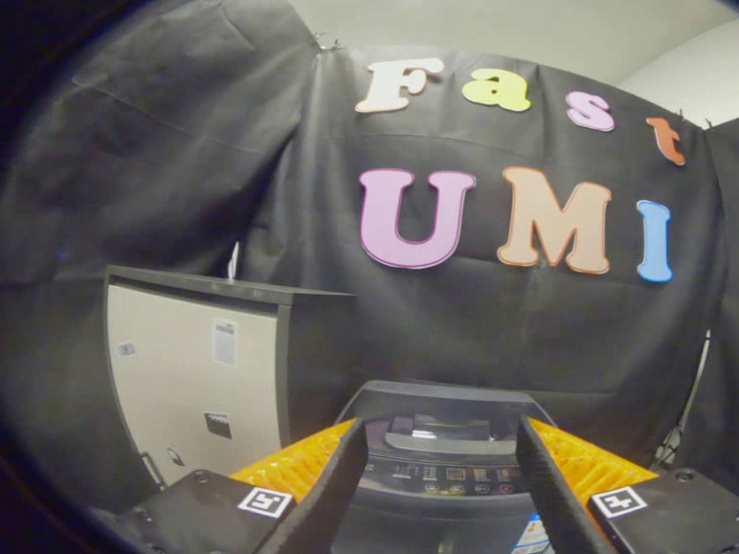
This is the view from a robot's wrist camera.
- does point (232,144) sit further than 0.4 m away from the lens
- yes
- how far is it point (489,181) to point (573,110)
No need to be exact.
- Approximately 0.46 m.
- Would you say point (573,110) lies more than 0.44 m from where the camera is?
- yes
